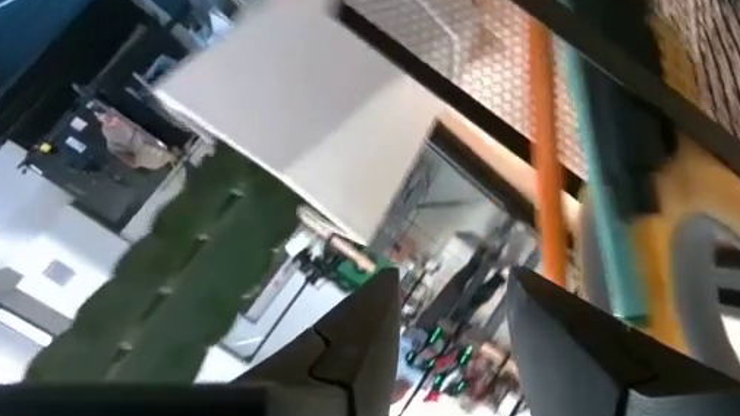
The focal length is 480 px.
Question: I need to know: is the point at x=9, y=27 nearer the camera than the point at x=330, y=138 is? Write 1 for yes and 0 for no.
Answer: 0

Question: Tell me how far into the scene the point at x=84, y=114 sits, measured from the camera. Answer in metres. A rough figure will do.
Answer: about 3.2 m

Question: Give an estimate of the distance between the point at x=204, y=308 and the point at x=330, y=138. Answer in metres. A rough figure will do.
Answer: about 0.1 m

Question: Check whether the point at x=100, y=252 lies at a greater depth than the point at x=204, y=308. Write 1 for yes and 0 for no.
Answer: 1

